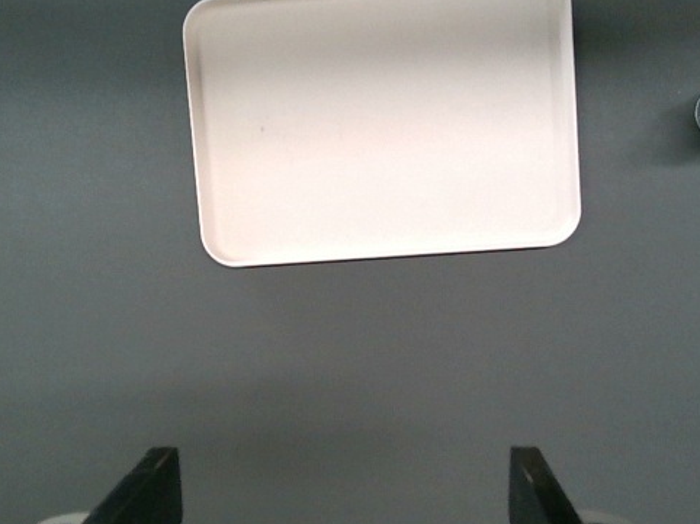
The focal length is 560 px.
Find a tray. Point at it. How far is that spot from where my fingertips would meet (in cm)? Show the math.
Where the fingertips would meet: pixel (338, 457), depth ≈ 15.5 cm
Tray: pixel (388, 118), depth ≈ 55.4 cm
Ahead = object depth − fingertip depth = 55.4 − 15.5 = 39.9 cm
Right of the fingertips ≈ 2.4 cm
Down from the fingertips ≈ -19.9 cm
Distance = √(ahead² + right² + down²) = √(39.9² + 2.4² + (-19.9)²) = 44.7 cm
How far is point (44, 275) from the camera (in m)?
0.58
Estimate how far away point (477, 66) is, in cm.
54.6
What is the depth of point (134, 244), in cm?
57.4
